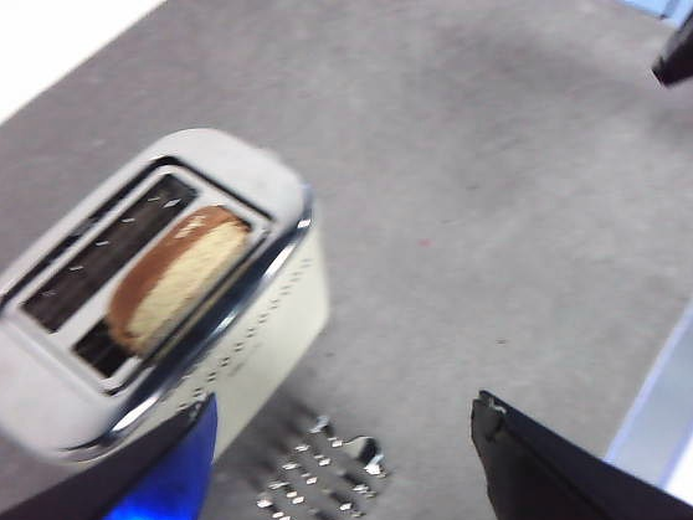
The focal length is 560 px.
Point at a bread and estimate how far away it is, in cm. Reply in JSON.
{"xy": [175, 273], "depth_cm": 33.3}
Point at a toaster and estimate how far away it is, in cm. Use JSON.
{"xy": [36, 359], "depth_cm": 35.9}
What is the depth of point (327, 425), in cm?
50.9
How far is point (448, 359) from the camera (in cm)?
53.2
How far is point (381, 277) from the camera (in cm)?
57.9
